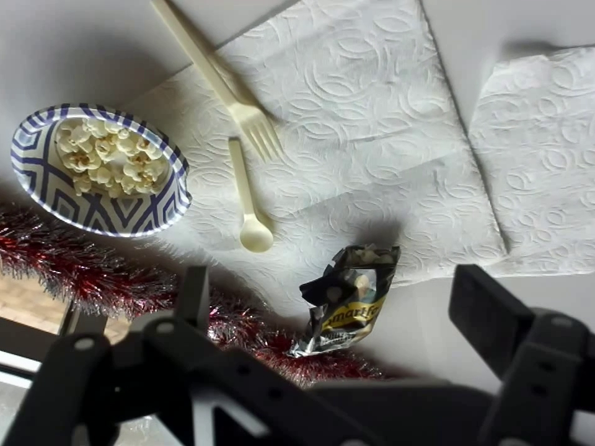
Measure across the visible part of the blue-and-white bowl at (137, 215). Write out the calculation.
Actual span ≈ 14.6 cm
Edges: (12, 140), (190, 199)
Span in pixels = √((190 - 12)² + (199 - 140)²) = 188 px
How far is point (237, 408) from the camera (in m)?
0.084
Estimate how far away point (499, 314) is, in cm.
13.0
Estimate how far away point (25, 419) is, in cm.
8.5
